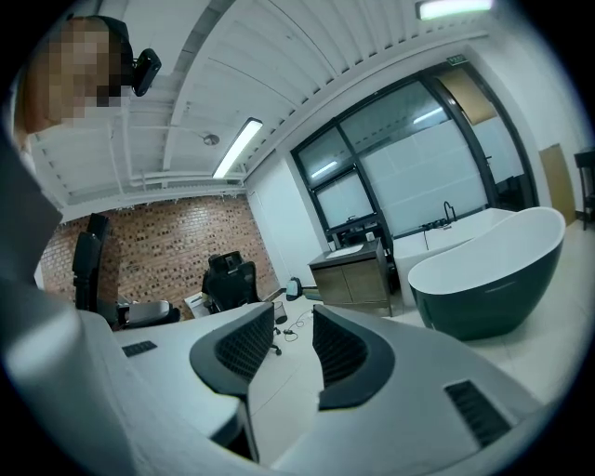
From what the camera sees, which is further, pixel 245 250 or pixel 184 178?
pixel 245 250

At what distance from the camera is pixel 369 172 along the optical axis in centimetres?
179.0

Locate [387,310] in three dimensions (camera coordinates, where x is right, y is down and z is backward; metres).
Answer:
(0.994, 0.797, -1.251)

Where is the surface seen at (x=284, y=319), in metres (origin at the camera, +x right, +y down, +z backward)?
(-0.150, 1.208, -1.887)

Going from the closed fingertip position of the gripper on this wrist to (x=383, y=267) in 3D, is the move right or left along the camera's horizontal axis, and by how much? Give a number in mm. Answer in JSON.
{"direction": "right", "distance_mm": 884}

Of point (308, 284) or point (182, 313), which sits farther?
point (308, 284)

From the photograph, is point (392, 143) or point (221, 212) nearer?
point (392, 143)

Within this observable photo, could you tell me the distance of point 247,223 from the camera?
9.590 feet

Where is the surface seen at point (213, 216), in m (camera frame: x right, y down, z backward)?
(-1.502, -0.380, -2.404)

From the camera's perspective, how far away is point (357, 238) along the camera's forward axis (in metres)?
2.141

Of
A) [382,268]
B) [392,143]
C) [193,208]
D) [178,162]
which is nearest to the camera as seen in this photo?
[382,268]

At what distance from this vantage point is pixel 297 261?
258.5 cm

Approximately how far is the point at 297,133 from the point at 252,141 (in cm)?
78.4

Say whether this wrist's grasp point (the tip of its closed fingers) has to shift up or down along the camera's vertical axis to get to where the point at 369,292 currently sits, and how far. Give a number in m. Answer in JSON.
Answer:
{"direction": "down", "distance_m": 0.495}

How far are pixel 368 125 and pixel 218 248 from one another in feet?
10.284

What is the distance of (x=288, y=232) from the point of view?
253.8 centimetres

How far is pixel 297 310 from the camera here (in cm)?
208.2

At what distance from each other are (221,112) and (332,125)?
5.353 ft

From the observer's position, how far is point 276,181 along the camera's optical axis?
2424 millimetres

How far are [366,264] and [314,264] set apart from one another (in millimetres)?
563

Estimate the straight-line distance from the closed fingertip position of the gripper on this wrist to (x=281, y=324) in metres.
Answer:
2.088

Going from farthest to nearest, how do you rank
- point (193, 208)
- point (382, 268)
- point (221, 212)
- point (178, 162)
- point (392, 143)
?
point (221, 212), point (193, 208), point (178, 162), point (392, 143), point (382, 268)

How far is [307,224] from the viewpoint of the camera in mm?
2238

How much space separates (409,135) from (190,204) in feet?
11.606

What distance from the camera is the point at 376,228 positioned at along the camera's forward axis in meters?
1.917

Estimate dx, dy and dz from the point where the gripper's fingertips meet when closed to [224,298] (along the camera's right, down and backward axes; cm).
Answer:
(-61.7, 50.5, -102.5)

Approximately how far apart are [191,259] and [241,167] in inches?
77.12
